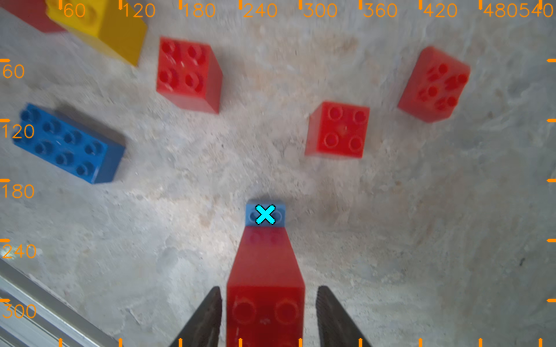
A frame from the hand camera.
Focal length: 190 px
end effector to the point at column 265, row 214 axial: 62 mm.
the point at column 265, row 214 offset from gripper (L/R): 5 mm left.
